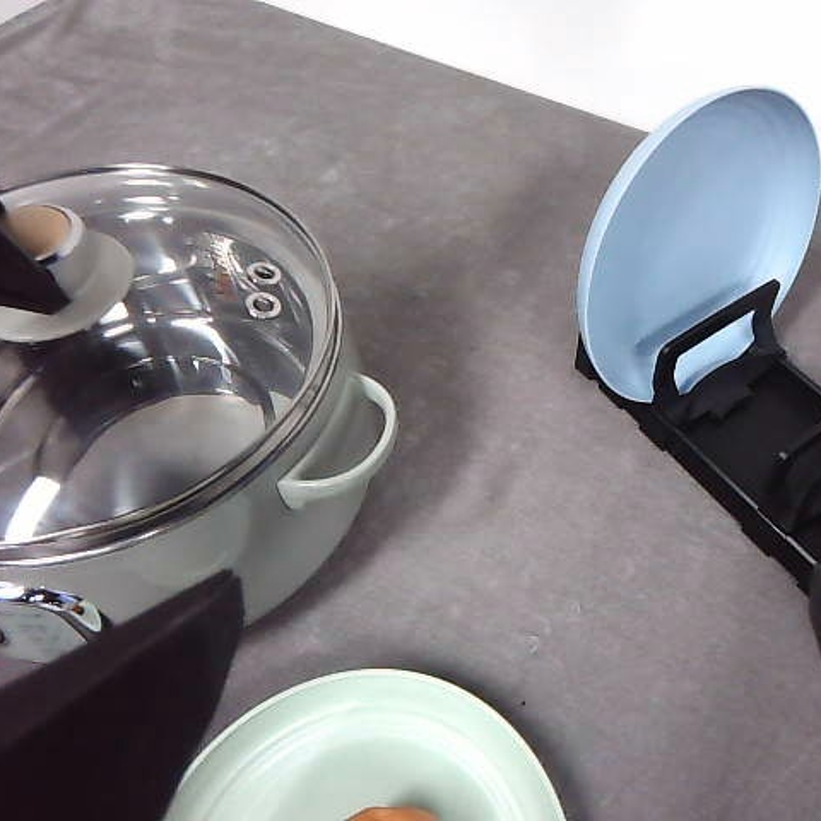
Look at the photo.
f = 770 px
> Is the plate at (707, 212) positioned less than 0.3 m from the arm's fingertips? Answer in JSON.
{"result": false}
